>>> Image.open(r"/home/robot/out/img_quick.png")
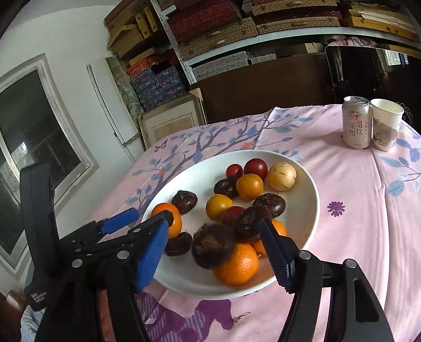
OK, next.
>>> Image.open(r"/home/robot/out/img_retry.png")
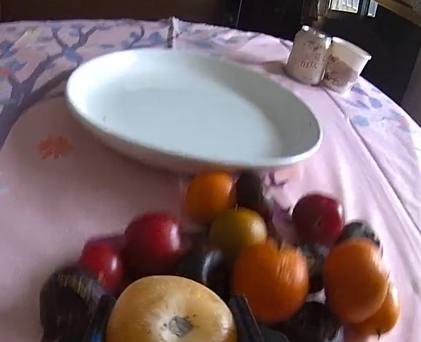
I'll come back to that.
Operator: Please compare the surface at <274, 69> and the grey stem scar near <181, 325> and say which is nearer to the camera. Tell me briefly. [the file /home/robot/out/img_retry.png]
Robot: Closer: the grey stem scar near <181, 325>
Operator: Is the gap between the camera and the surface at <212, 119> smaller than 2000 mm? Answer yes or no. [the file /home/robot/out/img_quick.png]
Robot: Yes.
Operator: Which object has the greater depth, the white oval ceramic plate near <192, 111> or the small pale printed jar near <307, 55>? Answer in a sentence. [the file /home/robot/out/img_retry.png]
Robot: The small pale printed jar is more distant.
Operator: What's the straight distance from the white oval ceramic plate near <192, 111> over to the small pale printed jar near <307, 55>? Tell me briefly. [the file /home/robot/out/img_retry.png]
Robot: Roughly 273 mm.
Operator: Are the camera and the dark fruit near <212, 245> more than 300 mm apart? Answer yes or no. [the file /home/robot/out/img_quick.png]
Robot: No.
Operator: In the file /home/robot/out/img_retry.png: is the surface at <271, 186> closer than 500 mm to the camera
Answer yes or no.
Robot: Yes.
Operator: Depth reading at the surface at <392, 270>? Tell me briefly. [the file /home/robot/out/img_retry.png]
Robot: About 245 mm.
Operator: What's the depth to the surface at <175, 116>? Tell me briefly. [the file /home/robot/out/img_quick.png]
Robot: Depth: 1236 mm.
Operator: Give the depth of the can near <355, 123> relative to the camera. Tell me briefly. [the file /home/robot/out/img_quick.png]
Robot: Close to 210 mm.
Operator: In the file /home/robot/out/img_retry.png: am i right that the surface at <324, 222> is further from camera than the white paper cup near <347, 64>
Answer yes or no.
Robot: No.
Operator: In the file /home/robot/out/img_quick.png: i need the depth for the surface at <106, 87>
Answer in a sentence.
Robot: I'd estimate 1142 mm.
